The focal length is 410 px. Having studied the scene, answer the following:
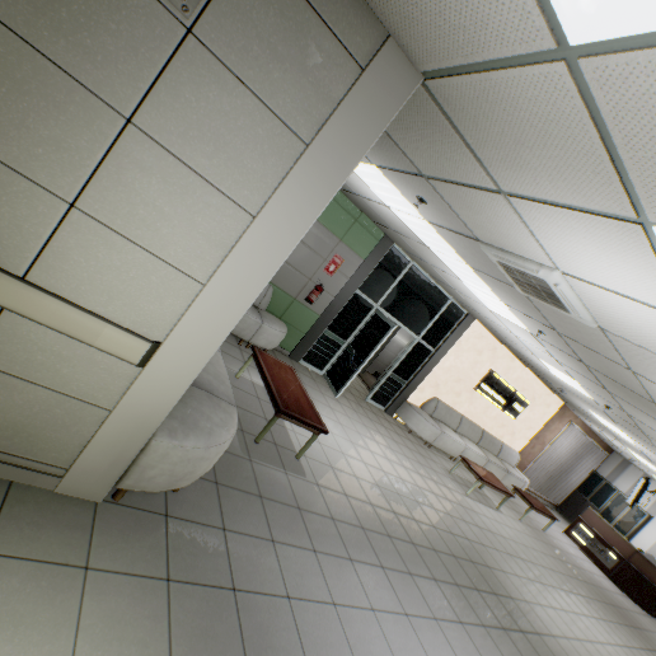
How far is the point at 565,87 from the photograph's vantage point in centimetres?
159

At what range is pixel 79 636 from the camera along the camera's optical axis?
201cm

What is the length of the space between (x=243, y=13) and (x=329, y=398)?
699 cm

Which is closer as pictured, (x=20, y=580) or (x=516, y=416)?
(x=20, y=580)

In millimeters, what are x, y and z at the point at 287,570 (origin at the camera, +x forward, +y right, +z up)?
(3348, -325, -1988)

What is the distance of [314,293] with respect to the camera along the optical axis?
8.15m

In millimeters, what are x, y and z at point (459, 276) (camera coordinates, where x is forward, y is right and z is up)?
(6668, 2174, 846)

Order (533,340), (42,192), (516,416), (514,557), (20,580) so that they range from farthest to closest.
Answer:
1. (516,416)
2. (514,557)
3. (533,340)
4. (20,580)
5. (42,192)

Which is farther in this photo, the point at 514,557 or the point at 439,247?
the point at 514,557

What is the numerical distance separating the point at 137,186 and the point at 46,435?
1564mm

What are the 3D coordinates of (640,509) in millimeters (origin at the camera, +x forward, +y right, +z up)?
(14228, 11031, -6399)

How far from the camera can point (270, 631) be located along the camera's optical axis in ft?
9.03

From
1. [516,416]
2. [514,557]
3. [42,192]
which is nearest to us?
[42,192]

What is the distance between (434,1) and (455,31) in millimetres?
147

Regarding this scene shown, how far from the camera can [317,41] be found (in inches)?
80.2

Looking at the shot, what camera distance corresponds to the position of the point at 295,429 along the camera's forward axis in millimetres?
5835

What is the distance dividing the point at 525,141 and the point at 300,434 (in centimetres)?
468

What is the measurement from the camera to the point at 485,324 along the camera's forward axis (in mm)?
9870

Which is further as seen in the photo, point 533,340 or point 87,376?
point 533,340

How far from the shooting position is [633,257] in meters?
2.33

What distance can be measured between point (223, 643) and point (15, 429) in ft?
5.76

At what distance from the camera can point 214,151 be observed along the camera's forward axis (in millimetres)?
2090

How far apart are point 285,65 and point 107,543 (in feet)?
9.53
